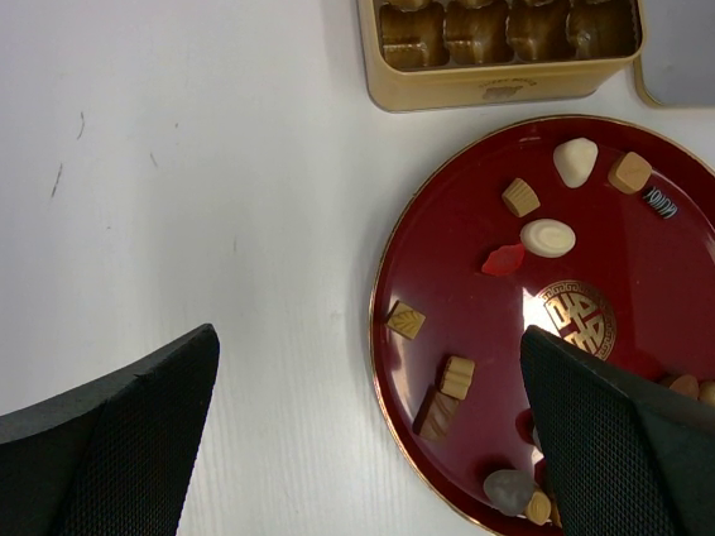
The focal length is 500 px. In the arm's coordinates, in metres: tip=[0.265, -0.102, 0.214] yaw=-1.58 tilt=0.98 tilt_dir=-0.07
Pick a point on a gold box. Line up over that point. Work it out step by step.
Gold box: at (518, 47)
Where the gripper would land: (343, 335)
Offset right in the image ≈ 0.123 m
Offset up in the image ≈ 0.206 m
Image right, in the arm's axes = (cos(yaw), sin(yaw)) = (cos(-1.58), sin(-1.58)) = (-0.009, -1.000)
Image up, in the arm's axes = (-sin(yaw), cos(yaw)) = (1.000, -0.009)
Move = offset right × image right + offset up × image up = 0.123 × (-0.009, -1.000) + 0.206 × (1.000, -0.009) = (0.205, -0.125) m
New position = tip + move = (0.265, -0.102) + (0.205, -0.125) = (0.470, -0.227) m
Length of the move = √(0.205² + (-0.125)²) = 0.240 m
Lined up to begin with (within 0.02 m)? 0.240 ≥ 0.02, so no
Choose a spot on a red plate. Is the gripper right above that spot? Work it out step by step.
Red plate: at (661, 296)
Where the gripper would land: (343, 335)
Offset right in the image ≈ 0.238 m
Offset up in the image ≈ 0.028 m
Image right, in the arm's axes = (cos(yaw), sin(yaw)) = (cos(-1.58), sin(-1.58)) = (-0.009, -1.000)
Image up, in the arm's axes = (-sin(yaw), cos(yaw)) = (1.000, -0.009)
Move = offset right × image right + offset up × image up = 0.238 × (-0.009, -1.000) + 0.028 × (1.000, -0.009) = (0.026, -0.238) m
New position = tip + move = (0.265, -0.102) + (0.026, -0.238) = (0.291, -0.340) m
Length of the move = √(0.026² + (-0.238)²) = 0.239 m
Lined up (within 0.02 m)? 0.239 ≥ 0.02, so no
